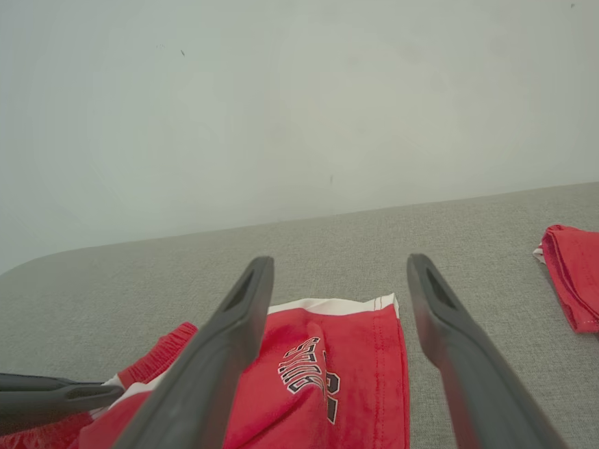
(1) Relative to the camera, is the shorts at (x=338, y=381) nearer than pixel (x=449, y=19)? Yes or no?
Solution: Yes
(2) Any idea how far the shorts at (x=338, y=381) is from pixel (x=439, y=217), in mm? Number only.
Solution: 247
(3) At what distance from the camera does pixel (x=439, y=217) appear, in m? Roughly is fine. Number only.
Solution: 0.38
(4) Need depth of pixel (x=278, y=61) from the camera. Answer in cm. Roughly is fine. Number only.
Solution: 54
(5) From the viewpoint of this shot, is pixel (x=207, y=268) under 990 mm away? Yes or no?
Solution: Yes
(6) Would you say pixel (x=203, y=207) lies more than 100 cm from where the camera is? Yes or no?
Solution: No
